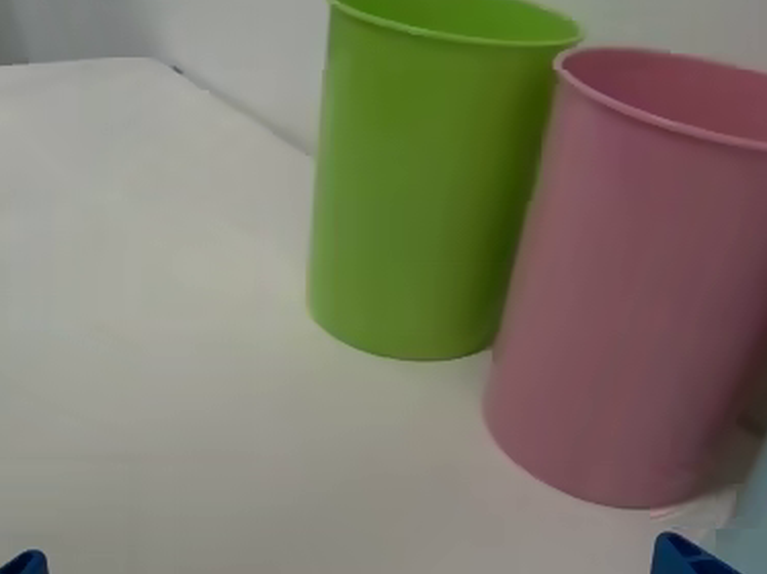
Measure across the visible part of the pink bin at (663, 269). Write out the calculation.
True size ≈ 26.5 cm
Opposite edges: (624, 507), (726, 65)
Size in pixels = √((726 - 624)² + (507 - 65)²) = 454 px
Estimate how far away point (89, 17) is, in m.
1.202
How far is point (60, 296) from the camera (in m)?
0.576
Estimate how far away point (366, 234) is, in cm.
52.3
